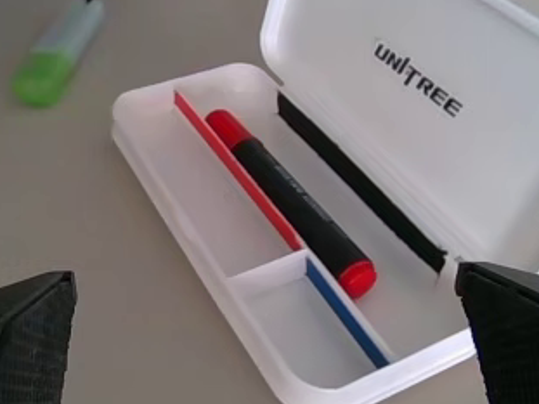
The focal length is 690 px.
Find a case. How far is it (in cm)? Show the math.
Location: (498, 134)
Edges: (220, 309), (507, 2)
Span in pixels = √((507 - 220)² + (309 - 2)²) = 420 px
True span ≈ 14.6 cm
Distance = focal length × true span / span in pixels = 690 × 14.6 / 420 = 24.0 cm
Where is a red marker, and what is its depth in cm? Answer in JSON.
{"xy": [318, 229], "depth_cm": 27.4}
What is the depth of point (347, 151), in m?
0.31
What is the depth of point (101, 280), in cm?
28.3
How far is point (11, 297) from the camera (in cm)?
8.8
